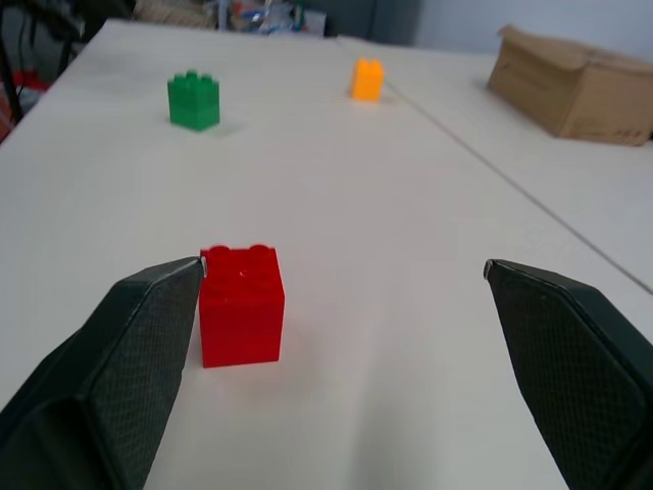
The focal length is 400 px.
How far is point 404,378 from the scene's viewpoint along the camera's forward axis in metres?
0.163

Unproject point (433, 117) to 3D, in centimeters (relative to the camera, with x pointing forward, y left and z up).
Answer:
(45.3, -12.4, 13.9)

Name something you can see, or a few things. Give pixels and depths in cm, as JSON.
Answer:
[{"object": "red cube", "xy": [241, 303], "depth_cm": 14.2}]

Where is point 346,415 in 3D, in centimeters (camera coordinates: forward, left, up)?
(14.8, -0.9, -6.4)

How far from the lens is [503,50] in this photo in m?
0.566

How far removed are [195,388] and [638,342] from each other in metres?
0.137

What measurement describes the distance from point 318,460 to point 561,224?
0.822 feet

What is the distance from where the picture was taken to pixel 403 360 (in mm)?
170

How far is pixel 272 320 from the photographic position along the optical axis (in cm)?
15.0

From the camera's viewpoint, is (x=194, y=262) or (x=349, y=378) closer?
(x=194, y=262)

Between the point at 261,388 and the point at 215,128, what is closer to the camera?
the point at 261,388

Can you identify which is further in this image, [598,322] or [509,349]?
[509,349]

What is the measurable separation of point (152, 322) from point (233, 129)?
0.310 m

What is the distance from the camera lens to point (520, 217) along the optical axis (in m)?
0.293

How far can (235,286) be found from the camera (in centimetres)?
14.7

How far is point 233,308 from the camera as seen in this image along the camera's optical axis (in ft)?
0.469

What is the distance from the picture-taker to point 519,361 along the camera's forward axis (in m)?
0.085
